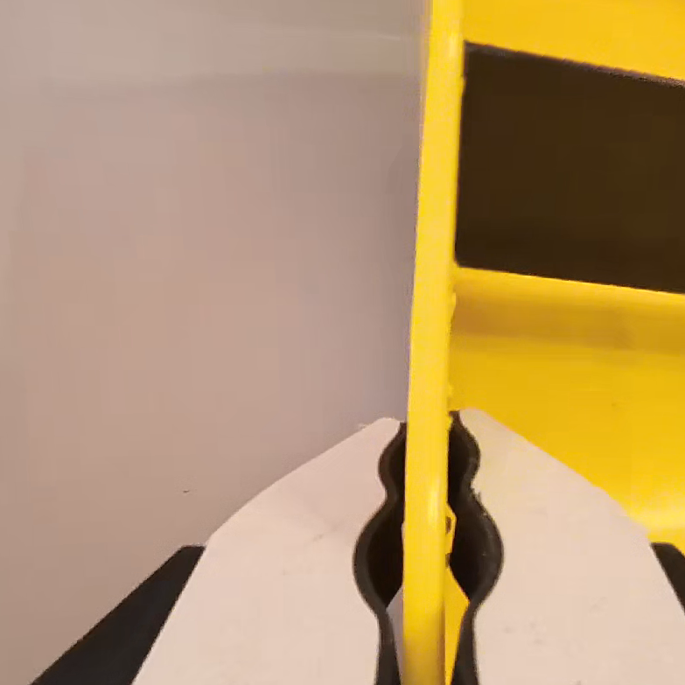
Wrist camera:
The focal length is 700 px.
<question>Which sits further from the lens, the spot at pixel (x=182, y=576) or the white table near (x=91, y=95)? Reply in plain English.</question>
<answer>Comparing the white table near (x=91, y=95) with the spot at pixel (x=182, y=576), the object at greater depth is the white table near (x=91, y=95).</answer>
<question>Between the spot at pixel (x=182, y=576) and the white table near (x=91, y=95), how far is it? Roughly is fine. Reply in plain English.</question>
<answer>Going straight from the white table near (x=91, y=95) to the spot at pixel (x=182, y=576) covers 0.27 m.</answer>
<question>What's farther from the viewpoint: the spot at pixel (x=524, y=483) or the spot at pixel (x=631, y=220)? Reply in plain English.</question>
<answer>Seen from the camera, of the spot at pixel (x=524, y=483) and the spot at pixel (x=631, y=220) the further one is the spot at pixel (x=631, y=220).</answer>
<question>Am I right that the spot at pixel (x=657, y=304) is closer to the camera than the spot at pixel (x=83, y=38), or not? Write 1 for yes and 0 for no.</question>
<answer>1</answer>
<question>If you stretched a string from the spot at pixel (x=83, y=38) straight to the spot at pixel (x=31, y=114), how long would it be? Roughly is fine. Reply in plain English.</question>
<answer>The 3D distance between the spot at pixel (x=83, y=38) and the spot at pixel (x=31, y=114) comes to 0.04 m.</answer>
